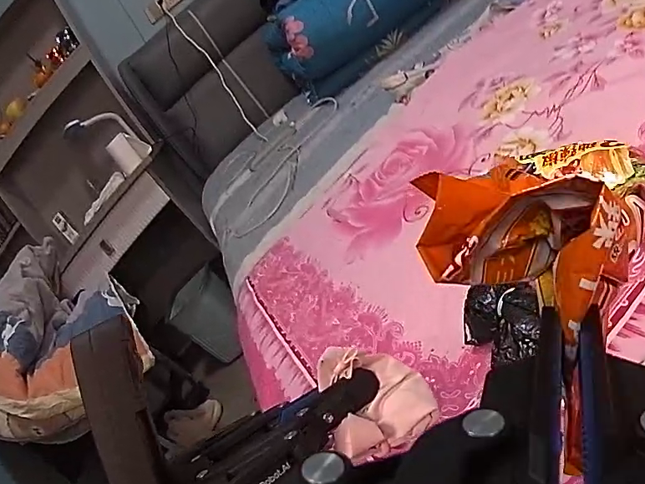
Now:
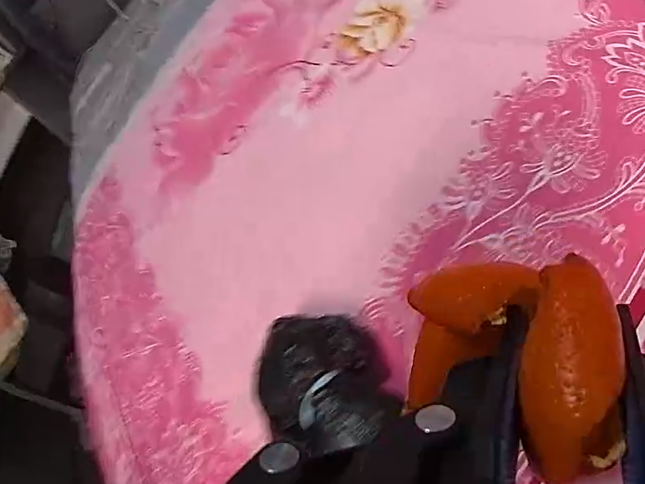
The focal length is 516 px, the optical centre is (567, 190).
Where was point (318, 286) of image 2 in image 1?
hidden
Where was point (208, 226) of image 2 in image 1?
[404, 258]
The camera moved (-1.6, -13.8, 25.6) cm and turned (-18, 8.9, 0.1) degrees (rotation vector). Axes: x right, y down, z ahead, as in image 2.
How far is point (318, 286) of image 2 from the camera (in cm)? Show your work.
In image 1: hidden, so can't triangulate
Estimated depth ≈ 27.4 cm
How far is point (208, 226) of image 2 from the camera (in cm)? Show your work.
In image 1: (404, 258)
Lens distortion: too large to triangulate
Estimated depth ≈ 35.0 cm
